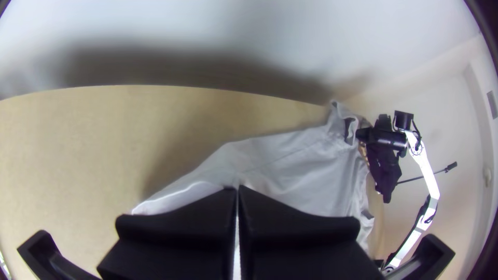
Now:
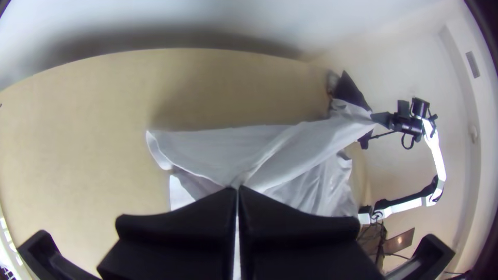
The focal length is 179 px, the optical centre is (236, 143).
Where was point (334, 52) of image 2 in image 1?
[365, 95]
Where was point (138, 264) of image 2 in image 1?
on the gripper
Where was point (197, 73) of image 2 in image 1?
[235, 126]
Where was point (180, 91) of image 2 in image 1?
[213, 150]
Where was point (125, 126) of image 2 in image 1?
[141, 190]
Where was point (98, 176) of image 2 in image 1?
[106, 244]
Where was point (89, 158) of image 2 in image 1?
[95, 222]
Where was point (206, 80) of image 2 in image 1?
[244, 136]
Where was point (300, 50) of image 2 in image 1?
[333, 91]
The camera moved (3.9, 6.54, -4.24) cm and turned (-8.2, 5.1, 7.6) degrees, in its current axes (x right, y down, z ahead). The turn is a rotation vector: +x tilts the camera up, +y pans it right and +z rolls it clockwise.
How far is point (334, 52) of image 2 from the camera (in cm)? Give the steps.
Match in image 1: (365, 95)
Lens distortion: too large to triangulate
Depth by eye ≈ 98.8 cm
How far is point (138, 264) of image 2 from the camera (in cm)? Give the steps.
Match in image 1: it moves with the camera, so can't triangulate
Depth by eye ≈ 3.0 cm
